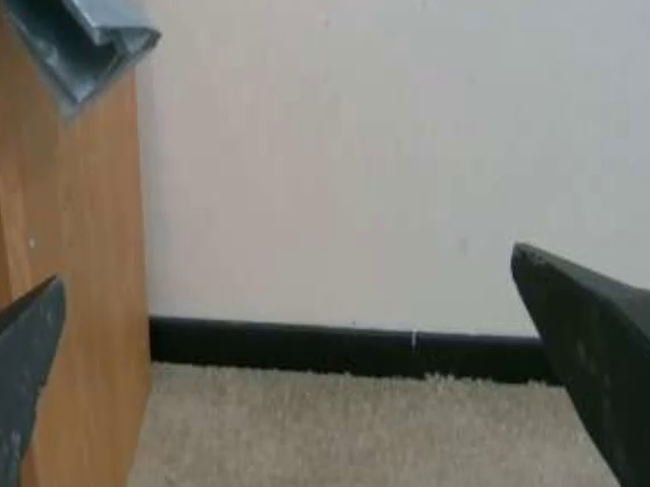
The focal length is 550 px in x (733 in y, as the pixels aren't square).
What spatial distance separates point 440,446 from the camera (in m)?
0.721

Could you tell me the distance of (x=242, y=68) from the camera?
64.4cm

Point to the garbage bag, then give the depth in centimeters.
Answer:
[55,16], 27.6 centimeters

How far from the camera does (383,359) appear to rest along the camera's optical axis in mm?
806

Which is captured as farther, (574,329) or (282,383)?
(282,383)

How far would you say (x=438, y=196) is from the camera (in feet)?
2.384

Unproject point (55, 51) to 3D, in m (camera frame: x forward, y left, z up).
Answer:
(0.278, 0.144, 0.077)

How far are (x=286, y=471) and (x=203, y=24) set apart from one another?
40.2 cm

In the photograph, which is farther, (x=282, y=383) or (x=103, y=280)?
(x=282, y=383)

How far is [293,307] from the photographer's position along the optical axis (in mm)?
765

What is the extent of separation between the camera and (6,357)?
0.294ft

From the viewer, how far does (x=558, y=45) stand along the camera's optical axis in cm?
67.3

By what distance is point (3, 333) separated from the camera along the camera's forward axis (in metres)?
0.090

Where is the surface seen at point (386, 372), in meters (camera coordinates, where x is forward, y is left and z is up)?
(0.812, -0.085, -0.137)

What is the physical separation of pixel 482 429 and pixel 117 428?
461 millimetres

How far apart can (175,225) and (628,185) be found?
57.0cm

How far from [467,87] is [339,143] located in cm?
15.7

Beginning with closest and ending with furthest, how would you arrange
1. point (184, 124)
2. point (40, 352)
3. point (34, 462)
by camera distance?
point (40, 352) < point (34, 462) < point (184, 124)
